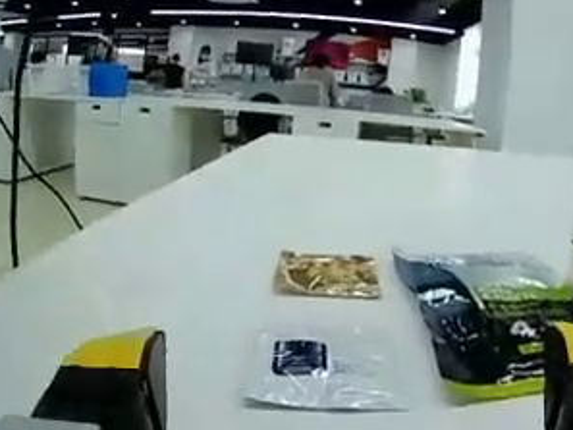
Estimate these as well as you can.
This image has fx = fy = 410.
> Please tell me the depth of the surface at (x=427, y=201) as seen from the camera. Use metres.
0.454 metres
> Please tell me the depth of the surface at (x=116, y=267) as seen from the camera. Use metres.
0.246 metres
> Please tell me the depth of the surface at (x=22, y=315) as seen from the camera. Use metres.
0.173 metres
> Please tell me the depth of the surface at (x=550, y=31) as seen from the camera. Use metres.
2.111 metres
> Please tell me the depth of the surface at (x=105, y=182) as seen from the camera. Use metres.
2.638 metres
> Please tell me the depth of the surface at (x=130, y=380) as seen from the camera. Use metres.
0.086 metres
